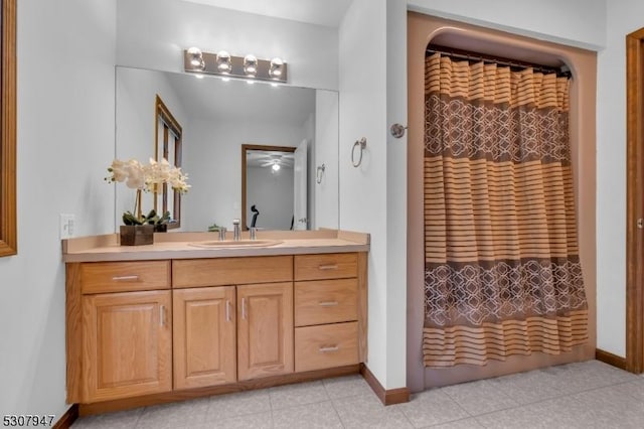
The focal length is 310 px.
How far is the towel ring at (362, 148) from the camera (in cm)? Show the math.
Edges: (363, 137), (353, 167)
Real span ≈ 20.5 cm
Span in pixels = √((363 − 353)² + (167 − 137)²) = 32 px
Distance = focal length × real span ÷ span in pixels = 310 × 20.5 ÷ 32 = 198.6 cm
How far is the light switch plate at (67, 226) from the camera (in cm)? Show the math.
Edges: (67, 213), (67, 238)
Real span ≈ 12.2 cm
Span in pixels = 238 − 213 = 25 px
Distance = focal length × real span ÷ span in pixels = 310 × 12.2 ÷ 25 = 151.3 cm
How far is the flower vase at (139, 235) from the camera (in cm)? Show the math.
Edges: (119, 235), (153, 235)
Real span ≈ 20.5 cm
Span in pixels = 153 − 119 = 34 px
Distance = focal length × real span ÷ span in pixels = 310 × 20.5 ÷ 34 = 186.9 cm
